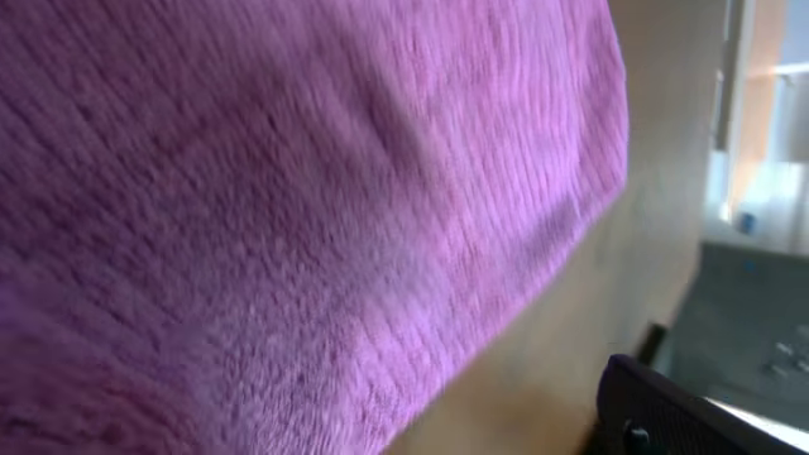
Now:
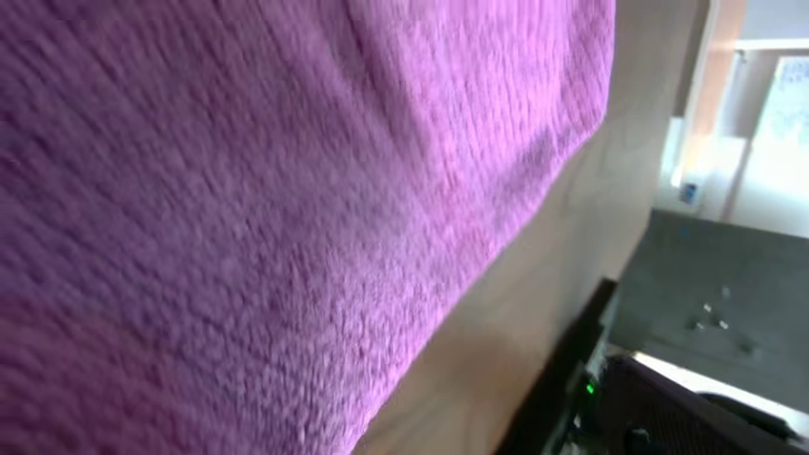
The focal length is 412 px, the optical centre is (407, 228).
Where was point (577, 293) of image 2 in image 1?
[622, 342]
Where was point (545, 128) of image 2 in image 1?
[566, 194]
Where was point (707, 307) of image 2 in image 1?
[784, 348]
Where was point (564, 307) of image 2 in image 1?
[610, 357]
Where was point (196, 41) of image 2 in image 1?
[271, 175]
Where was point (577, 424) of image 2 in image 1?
out of view
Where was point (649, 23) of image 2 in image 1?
[671, 73]
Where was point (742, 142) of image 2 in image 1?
[800, 167]
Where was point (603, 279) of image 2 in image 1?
[652, 325]
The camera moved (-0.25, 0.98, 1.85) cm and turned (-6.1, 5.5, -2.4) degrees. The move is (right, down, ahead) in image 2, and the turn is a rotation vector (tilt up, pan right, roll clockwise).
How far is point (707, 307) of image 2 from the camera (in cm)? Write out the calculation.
In image 1: (784, 348)
Lens distortion: small
Corrected for the turn = (784, 348) rotated by (6.1, -5.5, 2.4) degrees = (705, 308)
Disparity in x = 705 - 707 = -2 px, too small to triangulate
Estimated depth ~ 292.9 cm
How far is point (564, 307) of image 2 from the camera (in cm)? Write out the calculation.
In image 1: (610, 357)
Lens distortion: small
Corrected for the turn = (610, 357) rotated by (6.1, -5.5, 2.4) degrees = (554, 313)
Disparity in x = 554 - 564 = -10 px
Pixels from centre = 554 - 407 = 147 px
Depth = (focal length * move right - pixels from centre * move ahead) / disparity = (412 * (-0.25) - 147 * 1.85) / (-10) = (-103 - 271.95) / (-10) = -374.95 / (-10) = 37.5 cm
